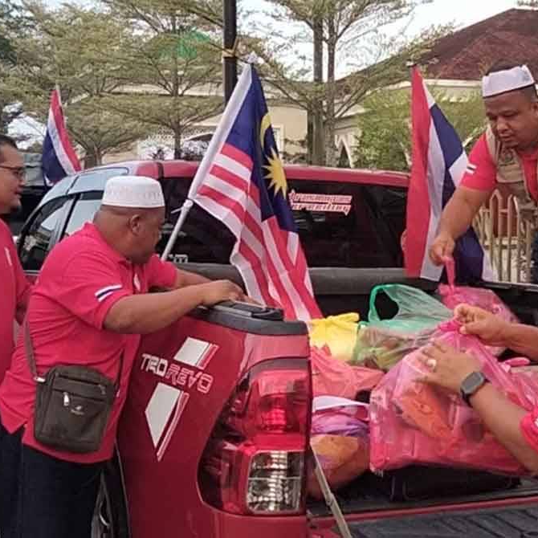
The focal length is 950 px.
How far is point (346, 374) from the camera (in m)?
3.350
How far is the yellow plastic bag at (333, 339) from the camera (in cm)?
376.6
